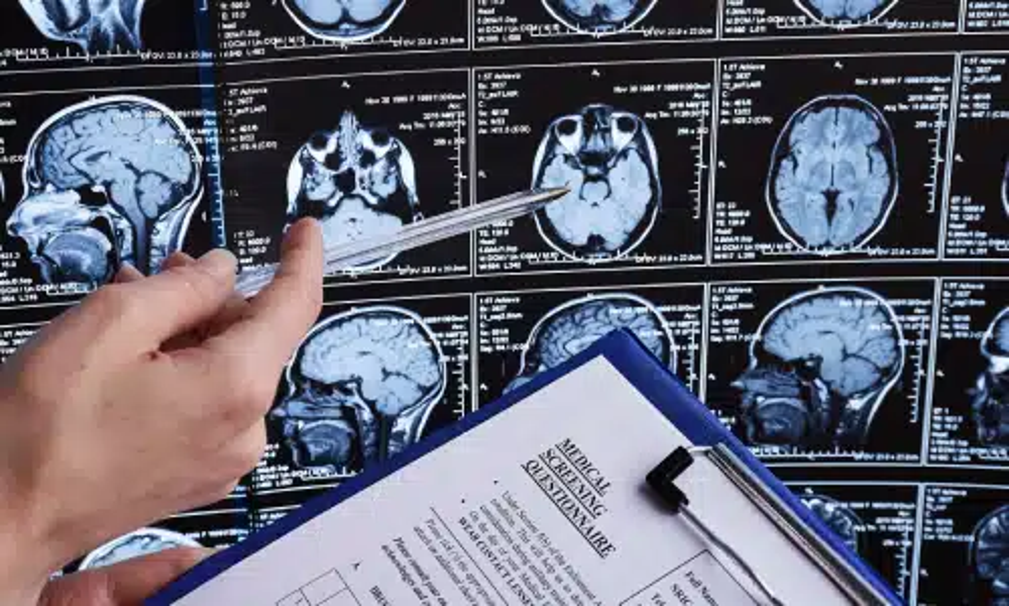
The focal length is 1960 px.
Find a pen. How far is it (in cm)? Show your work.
Position in the image: (414, 233)
Opposite edges: (237, 285), (568, 188)
Span in pixels = √((568 − 237)² + (285 − 188)²) = 345 px
Physical span ≈ 11.5 cm
Distance from the camera = focal length × physical span / span in pixels = 1960 × 11.5 / 345 = 65.3 cm
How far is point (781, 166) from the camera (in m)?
0.810
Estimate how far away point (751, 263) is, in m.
0.822
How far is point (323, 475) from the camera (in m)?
0.837
